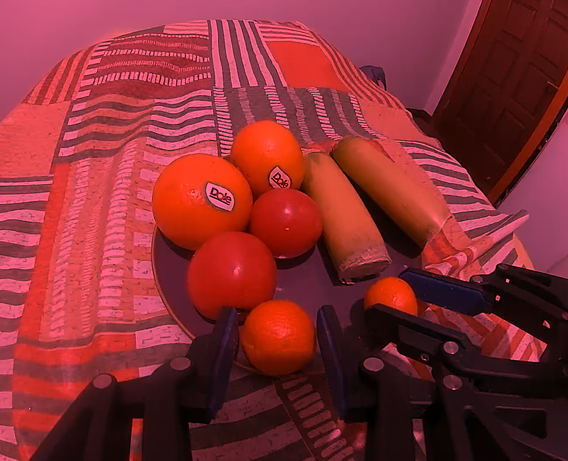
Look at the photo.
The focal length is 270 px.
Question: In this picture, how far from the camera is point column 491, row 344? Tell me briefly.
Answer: The camera is 15 cm from point column 491, row 344.

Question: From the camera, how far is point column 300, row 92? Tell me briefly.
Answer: About 34 cm.

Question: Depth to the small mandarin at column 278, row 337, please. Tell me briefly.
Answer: It's roughly 10 cm from the lens.

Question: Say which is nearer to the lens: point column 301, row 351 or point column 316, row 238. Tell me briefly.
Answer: Should be point column 301, row 351.

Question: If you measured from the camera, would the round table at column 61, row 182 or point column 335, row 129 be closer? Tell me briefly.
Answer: The round table at column 61, row 182, it seems.

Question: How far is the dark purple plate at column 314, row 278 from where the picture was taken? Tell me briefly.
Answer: 18 cm from the camera.

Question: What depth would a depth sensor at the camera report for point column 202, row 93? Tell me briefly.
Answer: Depth: 30 cm.

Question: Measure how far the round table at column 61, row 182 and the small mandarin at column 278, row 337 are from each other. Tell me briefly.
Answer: Around 26 cm, point to point.

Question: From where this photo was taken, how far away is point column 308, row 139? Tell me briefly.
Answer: About 30 cm from the camera.

